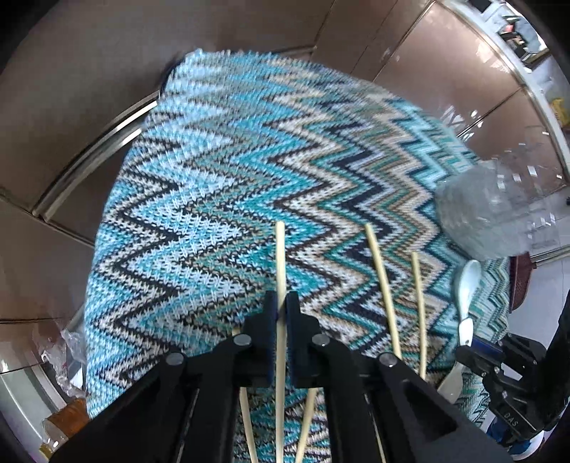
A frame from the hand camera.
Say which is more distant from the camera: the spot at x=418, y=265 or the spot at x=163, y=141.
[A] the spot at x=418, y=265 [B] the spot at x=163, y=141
A
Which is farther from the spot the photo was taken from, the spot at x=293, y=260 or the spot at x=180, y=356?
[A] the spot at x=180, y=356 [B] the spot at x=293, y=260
B
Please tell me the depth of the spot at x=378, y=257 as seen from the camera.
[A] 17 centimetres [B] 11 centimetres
A
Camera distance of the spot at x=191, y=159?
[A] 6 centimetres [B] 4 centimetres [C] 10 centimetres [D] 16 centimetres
D
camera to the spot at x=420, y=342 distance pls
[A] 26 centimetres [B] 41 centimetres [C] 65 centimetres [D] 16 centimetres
D
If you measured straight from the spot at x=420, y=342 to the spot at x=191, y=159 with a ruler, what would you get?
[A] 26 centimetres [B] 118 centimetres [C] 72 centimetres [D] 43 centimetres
A
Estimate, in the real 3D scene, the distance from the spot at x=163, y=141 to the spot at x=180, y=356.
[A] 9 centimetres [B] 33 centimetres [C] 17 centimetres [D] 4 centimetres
C
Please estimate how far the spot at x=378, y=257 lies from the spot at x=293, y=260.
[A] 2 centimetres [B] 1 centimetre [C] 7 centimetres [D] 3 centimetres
C
